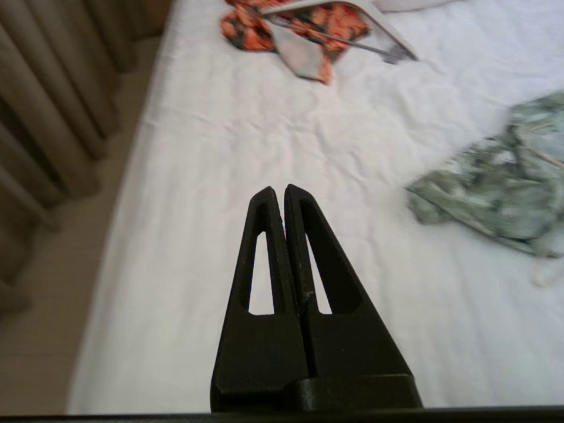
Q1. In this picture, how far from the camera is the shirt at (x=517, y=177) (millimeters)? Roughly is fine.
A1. 653 millimetres

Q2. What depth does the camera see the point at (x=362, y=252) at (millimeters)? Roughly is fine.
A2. 664 millimetres

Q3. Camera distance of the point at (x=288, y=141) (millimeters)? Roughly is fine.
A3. 822 millimetres

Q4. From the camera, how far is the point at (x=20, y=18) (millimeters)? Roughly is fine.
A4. 1141 millimetres

